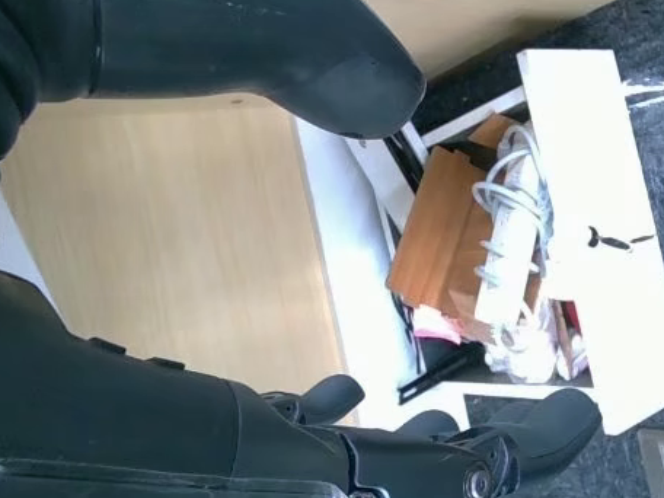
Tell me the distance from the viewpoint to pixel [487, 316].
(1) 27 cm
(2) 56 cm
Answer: (2)
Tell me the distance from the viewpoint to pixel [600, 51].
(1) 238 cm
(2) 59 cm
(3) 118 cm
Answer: (2)
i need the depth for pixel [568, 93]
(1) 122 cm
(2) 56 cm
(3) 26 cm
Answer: (2)
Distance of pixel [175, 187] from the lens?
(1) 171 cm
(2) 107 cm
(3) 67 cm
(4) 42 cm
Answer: (3)
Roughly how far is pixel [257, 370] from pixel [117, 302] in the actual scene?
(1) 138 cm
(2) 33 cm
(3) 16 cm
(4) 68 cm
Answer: (3)
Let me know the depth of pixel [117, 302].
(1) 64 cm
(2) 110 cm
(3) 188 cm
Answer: (1)
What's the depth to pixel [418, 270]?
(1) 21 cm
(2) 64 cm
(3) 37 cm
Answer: (2)
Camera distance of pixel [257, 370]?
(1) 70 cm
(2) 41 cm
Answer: (1)
